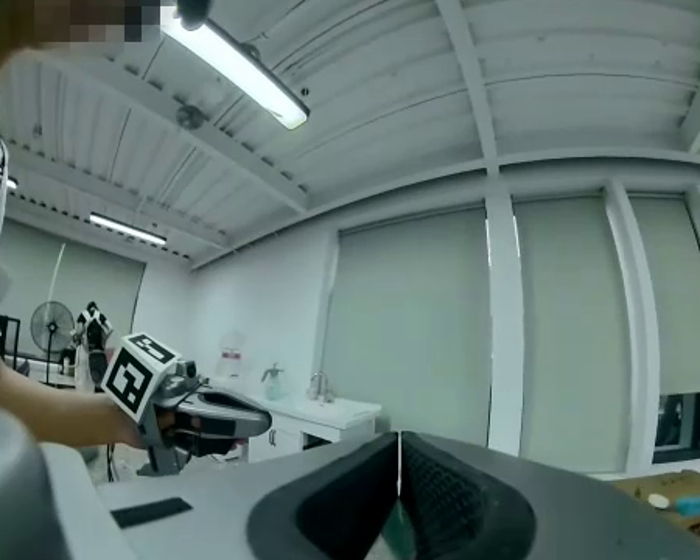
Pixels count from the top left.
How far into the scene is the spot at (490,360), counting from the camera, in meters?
1.350 m
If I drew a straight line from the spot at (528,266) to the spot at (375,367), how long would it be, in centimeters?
145.1 cm
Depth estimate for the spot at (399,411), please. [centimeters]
161.3 cm
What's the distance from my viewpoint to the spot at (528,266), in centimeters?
139.9 cm
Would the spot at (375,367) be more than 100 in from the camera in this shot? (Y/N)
N
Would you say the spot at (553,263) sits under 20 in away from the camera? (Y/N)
N
